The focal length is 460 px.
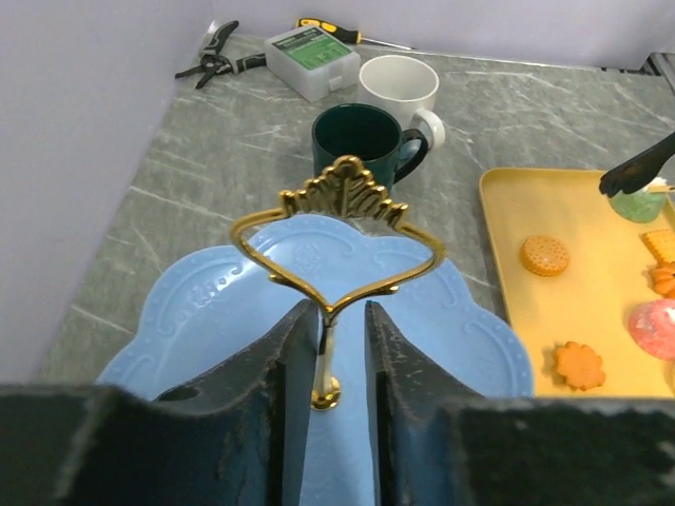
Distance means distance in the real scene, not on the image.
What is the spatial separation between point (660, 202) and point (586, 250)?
0.107m

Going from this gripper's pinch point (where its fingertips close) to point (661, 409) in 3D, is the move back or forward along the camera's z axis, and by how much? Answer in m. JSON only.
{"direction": "back", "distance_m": 0.116}

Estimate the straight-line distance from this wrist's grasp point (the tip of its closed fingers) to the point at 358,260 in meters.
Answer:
0.052

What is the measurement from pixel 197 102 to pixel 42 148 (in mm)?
250

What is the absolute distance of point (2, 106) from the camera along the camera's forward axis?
0.343 meters

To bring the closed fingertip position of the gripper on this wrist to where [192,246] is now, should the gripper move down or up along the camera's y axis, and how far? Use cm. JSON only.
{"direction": "up", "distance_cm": 2.5}

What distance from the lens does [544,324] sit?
415 mm

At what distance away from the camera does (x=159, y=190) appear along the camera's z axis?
0.507 metres

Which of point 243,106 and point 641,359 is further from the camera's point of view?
point 243,106

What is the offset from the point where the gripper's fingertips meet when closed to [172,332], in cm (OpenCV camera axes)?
(-6.7, 1.4, 3.7)

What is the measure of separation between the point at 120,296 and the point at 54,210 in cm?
9.3

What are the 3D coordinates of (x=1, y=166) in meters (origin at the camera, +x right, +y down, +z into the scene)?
(-0.248, -0.064, 0.345)

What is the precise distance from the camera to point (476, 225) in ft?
1.609

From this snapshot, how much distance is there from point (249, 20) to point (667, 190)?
0.638 m

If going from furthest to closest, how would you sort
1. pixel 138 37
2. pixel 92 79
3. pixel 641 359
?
1. pixel 138 37
2. pixel 92 79
3. pixel 641 359

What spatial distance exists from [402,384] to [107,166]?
18.85 inches

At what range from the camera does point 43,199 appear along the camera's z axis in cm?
38.9

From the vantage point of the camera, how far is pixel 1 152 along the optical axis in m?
0.344

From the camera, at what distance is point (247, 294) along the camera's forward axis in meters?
0.196

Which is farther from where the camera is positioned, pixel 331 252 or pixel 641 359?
pixel 641 359

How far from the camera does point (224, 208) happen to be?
49.4 cm

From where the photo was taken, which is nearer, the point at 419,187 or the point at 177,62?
the point at 419,187

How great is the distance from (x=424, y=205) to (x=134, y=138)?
33.5 cm

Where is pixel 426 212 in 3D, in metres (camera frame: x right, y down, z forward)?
(0.098, -0.045, 0.498)

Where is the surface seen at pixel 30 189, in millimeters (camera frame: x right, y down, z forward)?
(-246, -51, 373)

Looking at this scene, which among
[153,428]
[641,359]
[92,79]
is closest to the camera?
[153,428]

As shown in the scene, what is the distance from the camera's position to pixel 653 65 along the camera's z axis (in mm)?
708
